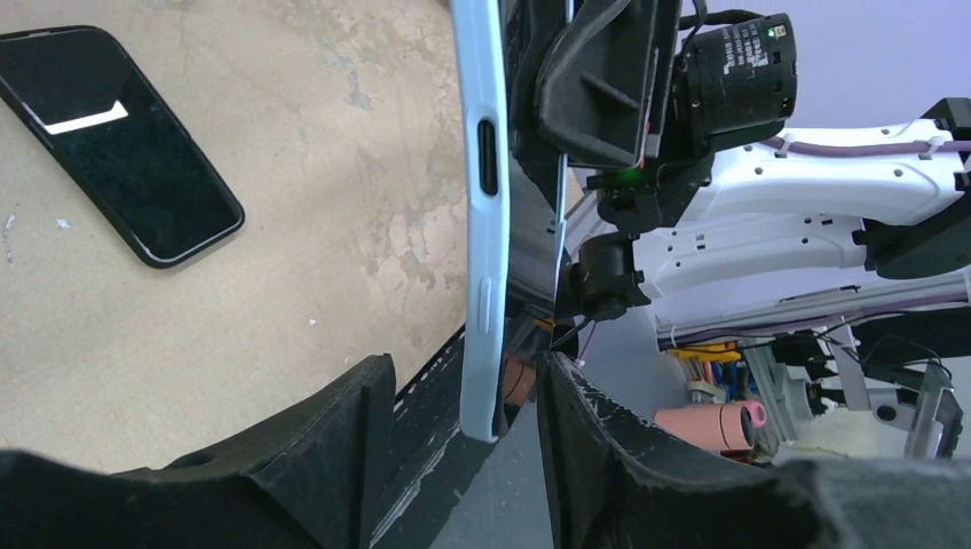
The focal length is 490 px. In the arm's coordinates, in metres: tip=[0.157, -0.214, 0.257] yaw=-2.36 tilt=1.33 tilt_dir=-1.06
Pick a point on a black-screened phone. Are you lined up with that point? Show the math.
Black-screened phone: pixel (79, 92)
Spot straight below the gripper: (467, 362)
Gap right in the image: about -0.101 m
Gap up in the image: about 0.182 m
Image right, in the arm's axes = (cos(yaw), sin(yaw)) = (cos(-2.36), sin(-2.36)) = (-0.710, -0.704)
Image up, in the arm's axes = (-sin(yaw), cos(yaw)) = (0.704, -0.710)
Move = gap right * image right + gap up * image up = -0.101 * (-0.710, -0.704) + 0.182 * (0.704, -0.710) = (0.200, -0.058) m
Target = tip + move = (0.157, -0.214) + (0.200, -0.058) = (0.357, -0.272) m
Length of the move = sqrt(0.200^2 + (-0.058)^2) = 0.208 m
Lined up (within 0.02 m)? 0.208 >= 0.02, so no
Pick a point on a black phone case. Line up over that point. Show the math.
Black phone case: pixel (116, 220)
Spot straight below the gripper: (467, 362)
Gap right in the image: about -0.064 m
Gap up in the image: about 0.110 m
Image right, in the arm's axes = (cos(yaw), sin(yaw)) = (cos(-2.36), sin(-2.36)) = (-0.710, -0.704)
Image up, in the arm's axes = (-sin(yaw), cos(yaw)) = (0.704, -0.710)
Move = gap right * image right + gap up * image up = -0.064 * (-0.710, -0.704) + 0.110 * (0.704, -0.710) = (0.123, -0.033) m
Target = tip + move = (0.157, -0.214) + (0.123, -0.033) = (0.280, -0.247) m
Length of the move = sqrt(0.123^2 + (-0.033)^2) = 0.127 m
Lined up to begin with (within 0.02 m)? 0.127 >= 0.02, so no
